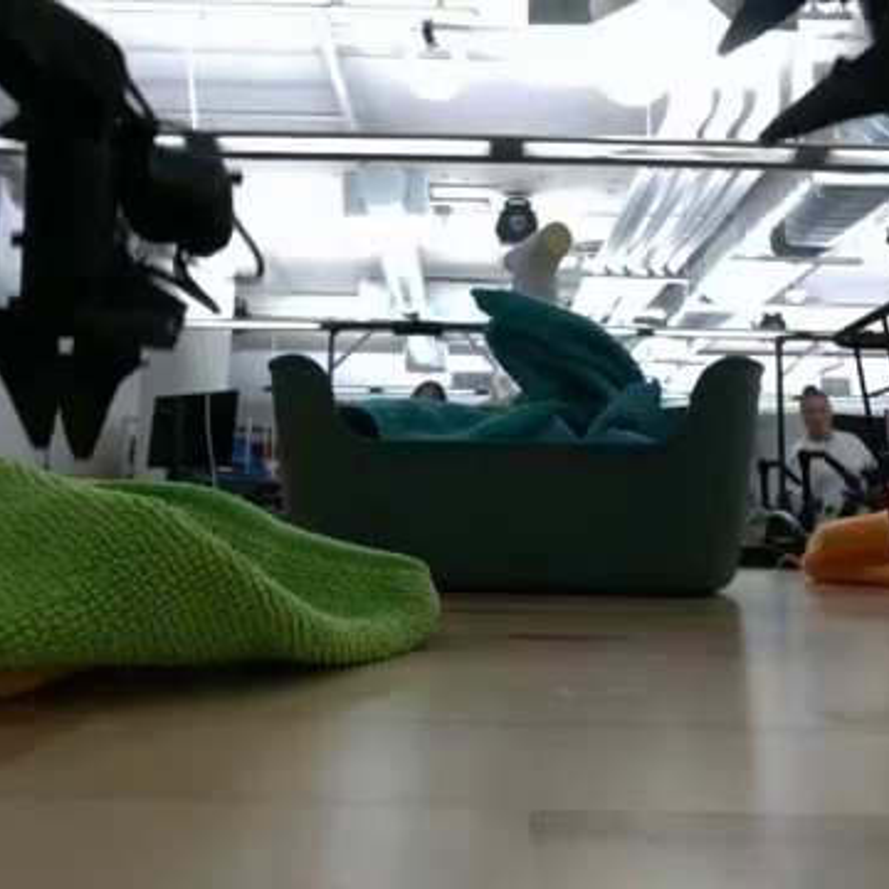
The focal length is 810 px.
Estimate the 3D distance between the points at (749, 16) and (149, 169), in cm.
38.9
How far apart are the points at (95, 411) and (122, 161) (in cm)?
17.2
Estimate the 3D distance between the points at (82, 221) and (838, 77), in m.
0.474
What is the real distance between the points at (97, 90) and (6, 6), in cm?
6.7
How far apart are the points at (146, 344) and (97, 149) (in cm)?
14.0
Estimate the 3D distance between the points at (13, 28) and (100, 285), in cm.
15.9
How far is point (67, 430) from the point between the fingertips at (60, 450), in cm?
3.9
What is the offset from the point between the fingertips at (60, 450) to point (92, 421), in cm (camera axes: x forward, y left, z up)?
-2.2, -3.3, 2.0
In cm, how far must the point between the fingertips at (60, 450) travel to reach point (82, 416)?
4.7
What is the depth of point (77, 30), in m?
0.513
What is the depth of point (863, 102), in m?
0.455
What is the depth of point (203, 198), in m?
0.569
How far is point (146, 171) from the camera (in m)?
0.553
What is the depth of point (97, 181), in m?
0.526
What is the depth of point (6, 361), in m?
0.552
